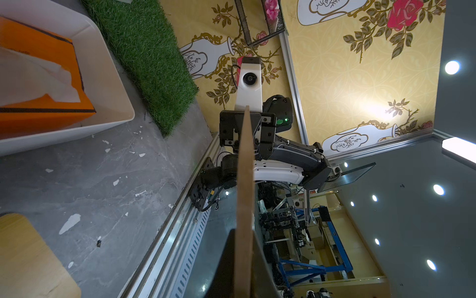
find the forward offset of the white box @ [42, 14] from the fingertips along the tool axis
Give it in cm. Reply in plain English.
Along the gripper's pointing direction, the white box @ [42, 14] lies ahead of the fingertips by 15.0 cm.
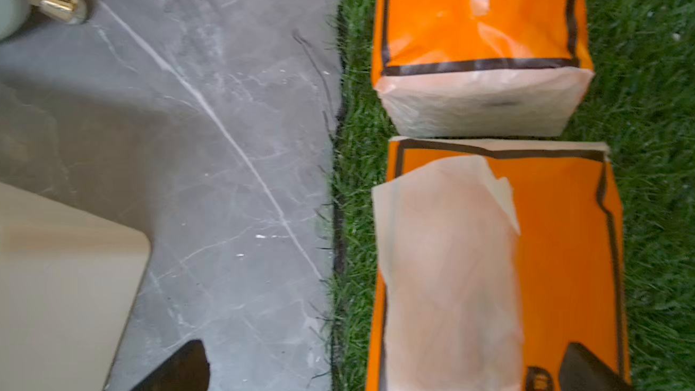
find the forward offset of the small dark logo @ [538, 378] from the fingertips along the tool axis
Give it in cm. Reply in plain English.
Along the gripper's pointing direction, the small dark logo @ [538, 378] lies ahead of the fingertips by 1.4 cm.
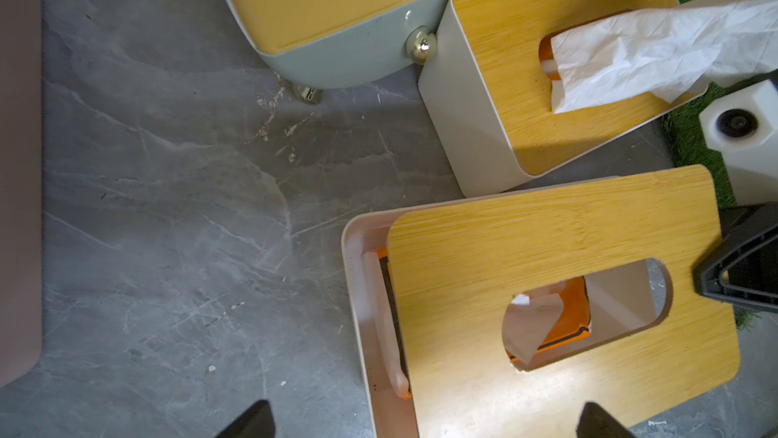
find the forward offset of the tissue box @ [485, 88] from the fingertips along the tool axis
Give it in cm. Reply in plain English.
Along the gripper's pointing direction, the tissue box @ [485, 88] lies ahead of the fingertips by 15.8 cm.
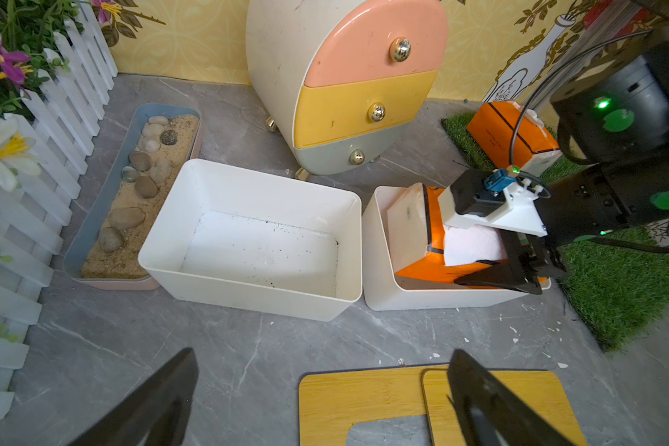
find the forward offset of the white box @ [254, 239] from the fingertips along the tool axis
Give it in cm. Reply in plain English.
Along the gripper's pointing direction, the white box @ [254, 239] lies ahead of the fingertips by 25.0 cm.
